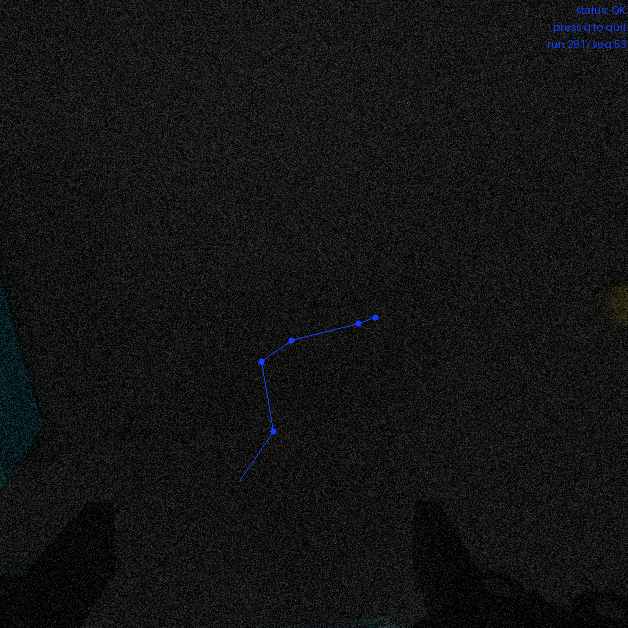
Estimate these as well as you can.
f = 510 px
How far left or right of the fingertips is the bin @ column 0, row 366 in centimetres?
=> 28.2 centimeters left
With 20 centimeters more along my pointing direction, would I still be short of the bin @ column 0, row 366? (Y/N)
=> Y
